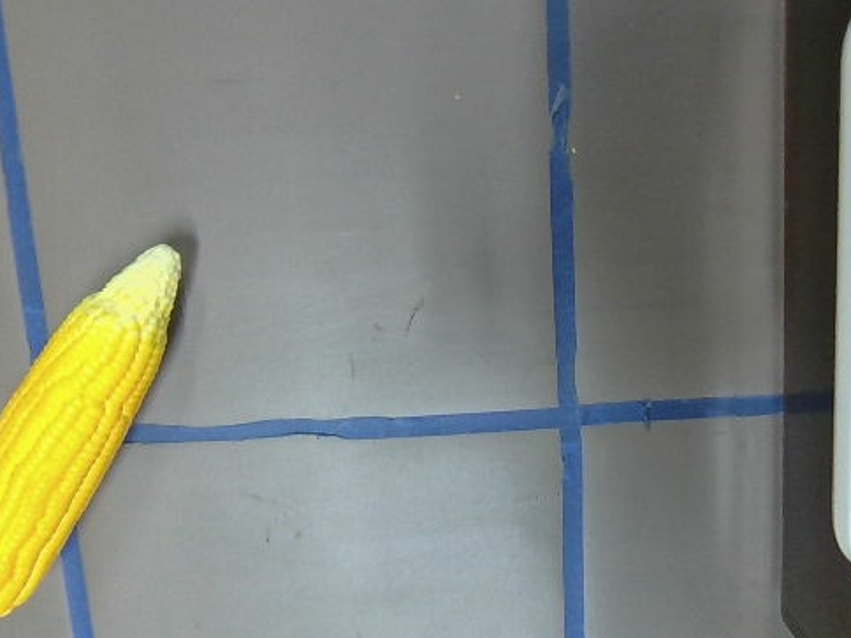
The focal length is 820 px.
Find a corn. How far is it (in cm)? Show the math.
Pixel: (27, 485)
Opposite edges: (6, 407), (108, 466)
Apparent size = sqrt((108 - 6)**2 + (466 - 407)**2) = 118 px
Actual size ~ 4.8 cm
Depth = focal length * actual size / apparent size = 820 * 4.8 / 118 = 33.4 cm
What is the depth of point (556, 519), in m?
0.399
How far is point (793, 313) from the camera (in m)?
0.372
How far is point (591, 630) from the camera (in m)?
0.412
